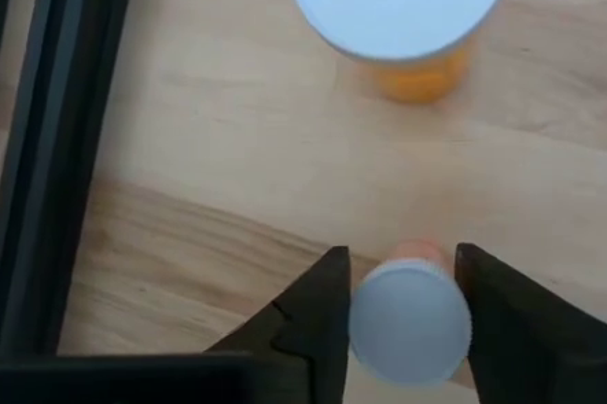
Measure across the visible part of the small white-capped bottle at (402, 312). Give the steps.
Physical size ≈ 2.3 cm
Edges: (350, 312), (470, 312)
Size in pixels = 470 - 350 = 120 px
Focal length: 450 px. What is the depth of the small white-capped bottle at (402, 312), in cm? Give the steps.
Depth = focal length · physical size / size in pixels = 450 · 2.3 / 120 = 8.6 cm
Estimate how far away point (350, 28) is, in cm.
9.0
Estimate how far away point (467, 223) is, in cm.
15.4
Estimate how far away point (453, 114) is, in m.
0.155
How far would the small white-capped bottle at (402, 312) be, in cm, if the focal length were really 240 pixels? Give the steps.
Depth = focal length · physical size / size in pixels = 240 · 2.3 / 120 = 4.6 cm
